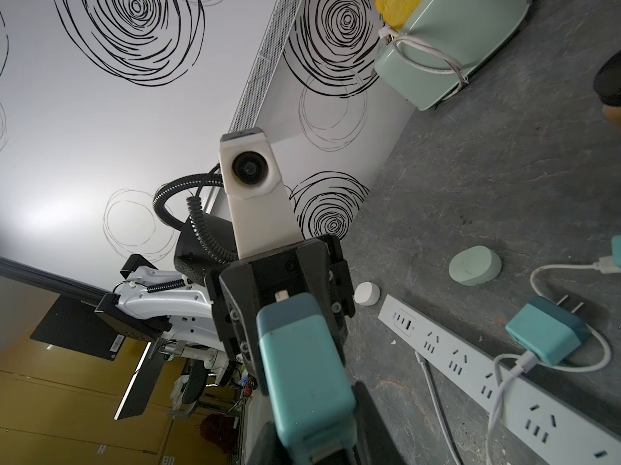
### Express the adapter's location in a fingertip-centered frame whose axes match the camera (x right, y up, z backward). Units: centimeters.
-0.6, 1.0, 0.8

